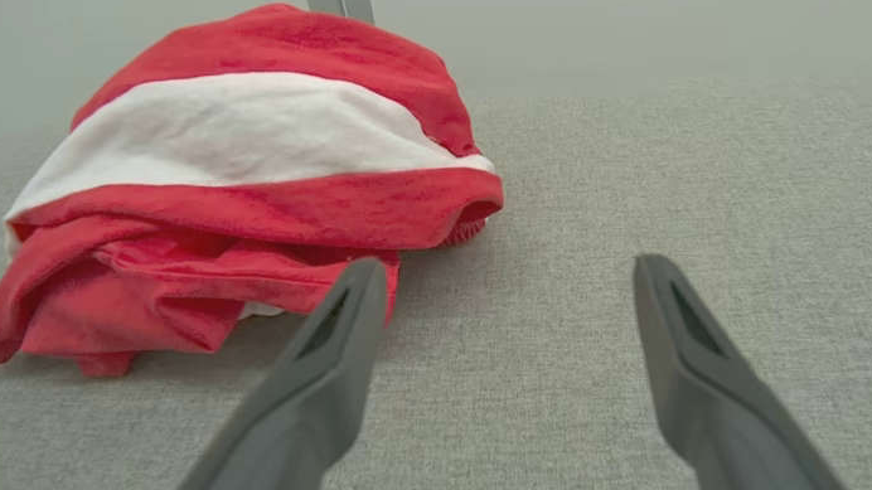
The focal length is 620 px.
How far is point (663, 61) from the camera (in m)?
0.72
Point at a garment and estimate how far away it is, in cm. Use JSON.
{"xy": [265, 160], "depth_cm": 20.7}
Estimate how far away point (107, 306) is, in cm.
20.7
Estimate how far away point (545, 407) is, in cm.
20.7
